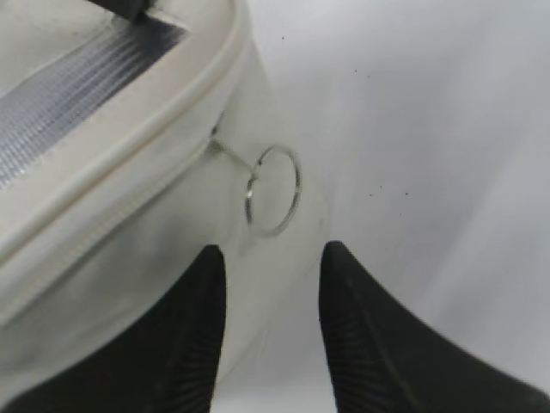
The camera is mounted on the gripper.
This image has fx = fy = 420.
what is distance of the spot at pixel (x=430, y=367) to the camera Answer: 0.065 meters
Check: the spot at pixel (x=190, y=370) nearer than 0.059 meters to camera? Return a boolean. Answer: false
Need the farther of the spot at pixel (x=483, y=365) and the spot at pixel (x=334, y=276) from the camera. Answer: the spot at pixel (x=334, y=276)
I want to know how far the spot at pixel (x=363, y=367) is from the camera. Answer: 0.074 meters
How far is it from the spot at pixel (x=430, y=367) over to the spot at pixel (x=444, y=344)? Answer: 0.009 meters
